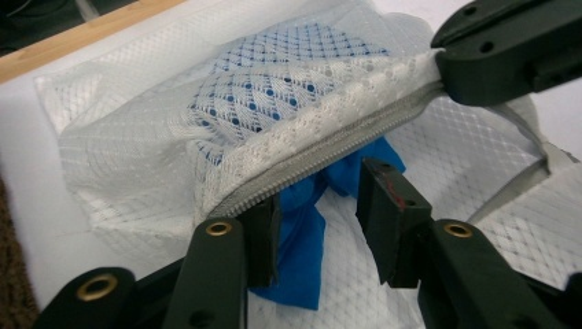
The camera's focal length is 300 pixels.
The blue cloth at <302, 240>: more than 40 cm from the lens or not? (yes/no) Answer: no
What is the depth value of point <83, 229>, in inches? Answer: about 7.6 in
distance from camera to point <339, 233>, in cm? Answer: about 18.5 cm
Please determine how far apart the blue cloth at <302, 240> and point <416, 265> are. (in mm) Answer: about 101 mm
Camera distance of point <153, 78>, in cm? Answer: about 25.2 cm
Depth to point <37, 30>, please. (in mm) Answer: about 1284 mm
